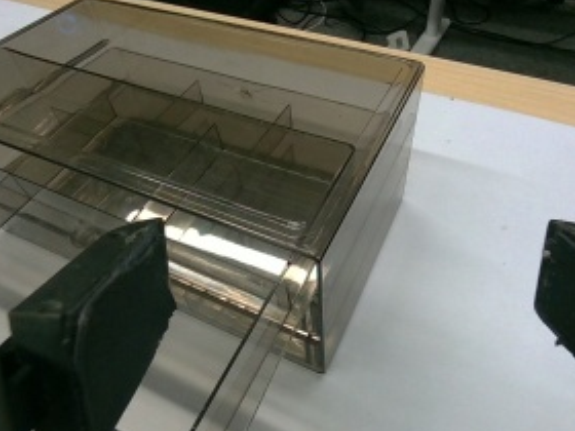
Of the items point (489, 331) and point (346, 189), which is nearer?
point (346, 189)

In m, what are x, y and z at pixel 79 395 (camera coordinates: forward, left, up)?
(0.064, 0.029, -0.025)

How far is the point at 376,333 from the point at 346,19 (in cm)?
178.2

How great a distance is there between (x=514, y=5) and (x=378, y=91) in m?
1.955

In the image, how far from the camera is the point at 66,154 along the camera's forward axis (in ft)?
0.637

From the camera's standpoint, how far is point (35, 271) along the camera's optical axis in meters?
0.285

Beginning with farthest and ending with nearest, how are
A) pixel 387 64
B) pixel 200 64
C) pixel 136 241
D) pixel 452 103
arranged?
pixel 452 103 → pixel 200 64 → pixel 387 64 → pixel 136 241

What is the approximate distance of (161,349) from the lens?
0.803ft

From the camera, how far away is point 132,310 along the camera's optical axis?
3.02 inches

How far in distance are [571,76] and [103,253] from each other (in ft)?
5.788

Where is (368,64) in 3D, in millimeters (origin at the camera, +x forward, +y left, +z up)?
(235, -43, 81)

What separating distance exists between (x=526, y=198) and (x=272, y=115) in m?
0.181

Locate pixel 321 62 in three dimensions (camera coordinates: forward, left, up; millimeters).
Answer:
(250, -19, 86)

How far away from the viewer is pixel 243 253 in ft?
0.568

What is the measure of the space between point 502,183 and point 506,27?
5.578ft

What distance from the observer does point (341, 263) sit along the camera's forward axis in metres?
0.184

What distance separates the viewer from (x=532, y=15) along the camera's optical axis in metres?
1.726

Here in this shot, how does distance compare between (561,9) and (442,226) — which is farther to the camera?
(561,9)

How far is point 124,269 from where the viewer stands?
74mm

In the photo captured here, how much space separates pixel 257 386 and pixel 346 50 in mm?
175

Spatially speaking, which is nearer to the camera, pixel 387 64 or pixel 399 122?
pixel 399 122

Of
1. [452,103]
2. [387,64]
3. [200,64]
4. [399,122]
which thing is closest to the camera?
[399,122]

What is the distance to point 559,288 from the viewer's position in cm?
8.5
